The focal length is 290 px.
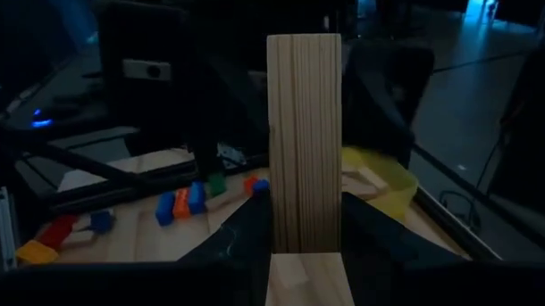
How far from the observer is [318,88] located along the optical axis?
3.63 inches

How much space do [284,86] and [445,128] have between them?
8.705ft

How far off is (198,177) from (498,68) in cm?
385.5

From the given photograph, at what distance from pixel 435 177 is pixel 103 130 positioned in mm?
1841

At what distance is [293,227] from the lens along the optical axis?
0.097 metres

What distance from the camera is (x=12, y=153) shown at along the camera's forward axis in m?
0.533

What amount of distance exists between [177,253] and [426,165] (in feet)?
6.177

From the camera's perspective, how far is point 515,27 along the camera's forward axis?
383.9 centimetres

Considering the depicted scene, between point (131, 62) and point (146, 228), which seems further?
point (146, 228)

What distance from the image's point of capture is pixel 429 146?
7.094ft

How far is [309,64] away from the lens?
0.091 meters

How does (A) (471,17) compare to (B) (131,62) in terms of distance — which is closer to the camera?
(B) (131,62)

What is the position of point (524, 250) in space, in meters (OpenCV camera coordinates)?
(1.208, 0.468, 1.361)

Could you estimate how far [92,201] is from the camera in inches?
24.77

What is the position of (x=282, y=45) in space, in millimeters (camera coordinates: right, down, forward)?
(3, -34, 91)

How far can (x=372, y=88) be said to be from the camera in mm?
132

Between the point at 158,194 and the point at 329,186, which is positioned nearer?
the point at 329,186
